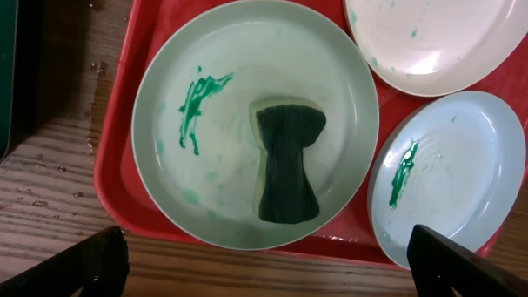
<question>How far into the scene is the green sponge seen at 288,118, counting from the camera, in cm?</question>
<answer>19.4 cm</answer>
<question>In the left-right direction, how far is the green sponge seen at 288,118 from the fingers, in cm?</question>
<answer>1.4 cm right</answer>
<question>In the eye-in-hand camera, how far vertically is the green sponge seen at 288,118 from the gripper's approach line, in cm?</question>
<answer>0.1 cm up</answer>
